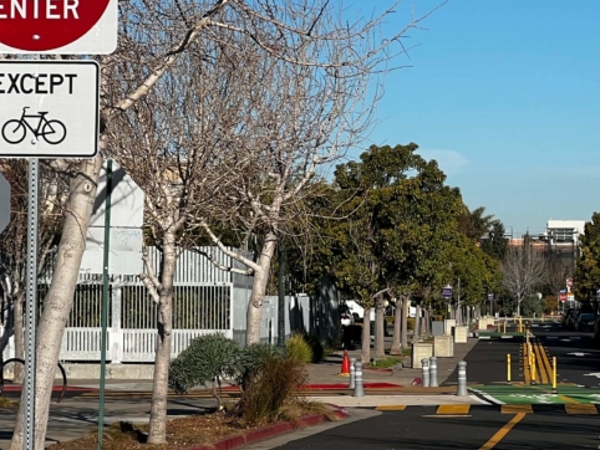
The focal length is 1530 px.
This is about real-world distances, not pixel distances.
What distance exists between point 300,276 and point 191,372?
2843 centimetres

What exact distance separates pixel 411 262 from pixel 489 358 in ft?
33.6

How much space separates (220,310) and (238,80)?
23748mm

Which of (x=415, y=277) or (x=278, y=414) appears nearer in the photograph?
(x=278, y=414)

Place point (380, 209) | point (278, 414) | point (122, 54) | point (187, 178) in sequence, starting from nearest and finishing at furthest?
point (122, 54) → point (187, 178) → point (278, 414) → point (380, 209)

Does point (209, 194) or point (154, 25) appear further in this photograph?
point (209, 194)

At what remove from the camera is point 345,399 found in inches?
1364

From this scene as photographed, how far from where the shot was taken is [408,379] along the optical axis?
45127 millimetres

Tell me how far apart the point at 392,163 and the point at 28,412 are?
48600 millimetres

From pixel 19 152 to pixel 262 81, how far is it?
19.0 metres

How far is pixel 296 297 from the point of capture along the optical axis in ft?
198

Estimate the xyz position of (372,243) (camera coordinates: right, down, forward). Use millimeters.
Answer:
(2649, 657, 55682)

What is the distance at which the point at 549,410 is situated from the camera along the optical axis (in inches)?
1261

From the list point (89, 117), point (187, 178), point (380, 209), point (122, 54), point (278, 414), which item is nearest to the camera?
point (89, 117)

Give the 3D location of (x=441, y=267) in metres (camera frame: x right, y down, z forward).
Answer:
(5.17, 1.57, 55.81)

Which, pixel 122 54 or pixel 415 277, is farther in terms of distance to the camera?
pixel 415 277

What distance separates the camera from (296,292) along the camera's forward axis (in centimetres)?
6324

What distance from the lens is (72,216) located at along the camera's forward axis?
16.5 metres

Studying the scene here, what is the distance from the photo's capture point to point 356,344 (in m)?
75.6

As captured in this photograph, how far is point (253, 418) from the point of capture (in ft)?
84.9

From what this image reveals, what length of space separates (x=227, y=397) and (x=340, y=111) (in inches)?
315

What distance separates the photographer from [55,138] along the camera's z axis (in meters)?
8.09

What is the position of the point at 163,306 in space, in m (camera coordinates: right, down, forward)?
(-1.97, 1.18, 22.35)
